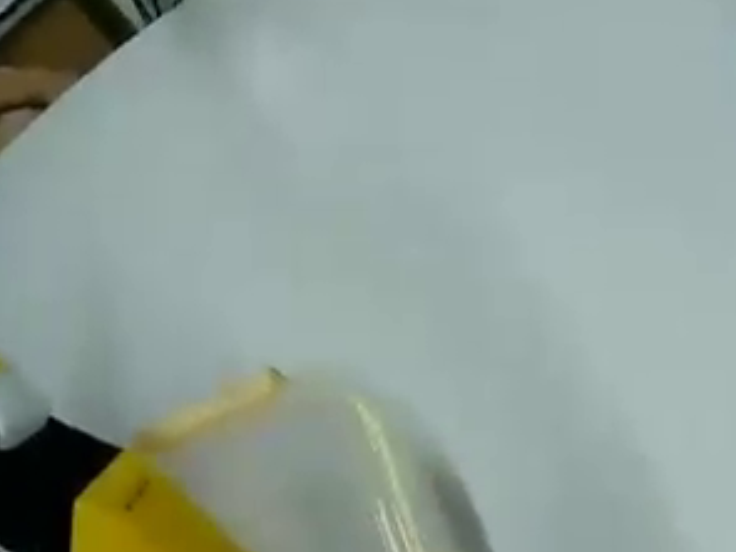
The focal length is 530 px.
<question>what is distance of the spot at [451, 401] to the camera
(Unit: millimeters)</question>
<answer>Its depth is about 188 mm.</answer>
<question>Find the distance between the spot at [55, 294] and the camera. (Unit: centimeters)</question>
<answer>The spot at [55, 294] sits about 30.8 cm away.</answer>
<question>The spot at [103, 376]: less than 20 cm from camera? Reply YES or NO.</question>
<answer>NO</answer>
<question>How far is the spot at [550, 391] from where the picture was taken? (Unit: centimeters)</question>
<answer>I'd estimate 17.7 cm.</answer>
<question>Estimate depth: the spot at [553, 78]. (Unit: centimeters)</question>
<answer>Looks like 25.4 cm.</answer>
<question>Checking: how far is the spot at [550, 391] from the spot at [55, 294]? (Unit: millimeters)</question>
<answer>Looks like 307 mm.</answer>
